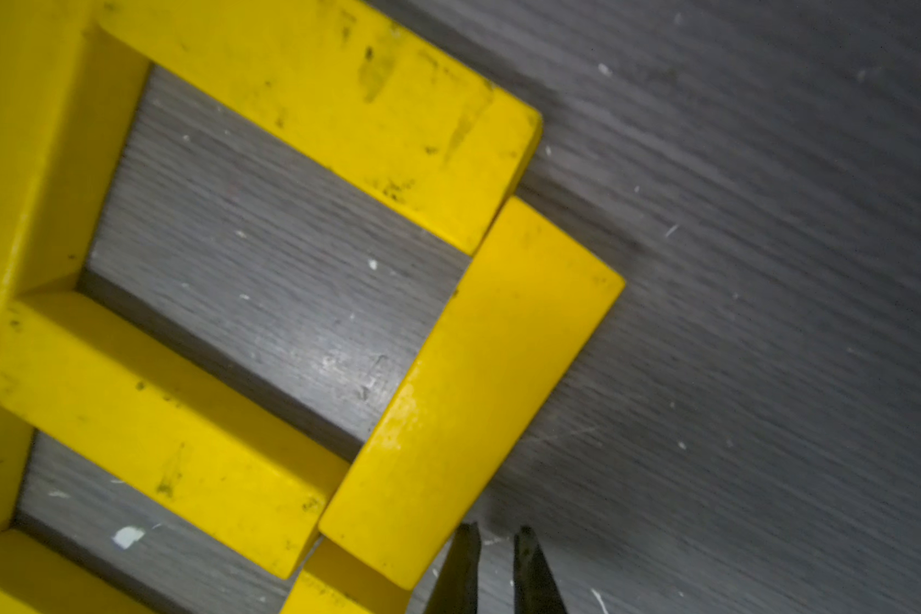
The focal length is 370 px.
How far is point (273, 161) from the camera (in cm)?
9.1
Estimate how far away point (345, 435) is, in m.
0.105
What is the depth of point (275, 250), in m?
0.095
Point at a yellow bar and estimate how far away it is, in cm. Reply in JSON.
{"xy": [535, 294], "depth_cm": 8.0}
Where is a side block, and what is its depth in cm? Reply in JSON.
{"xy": [92, 380], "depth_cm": 9.2}
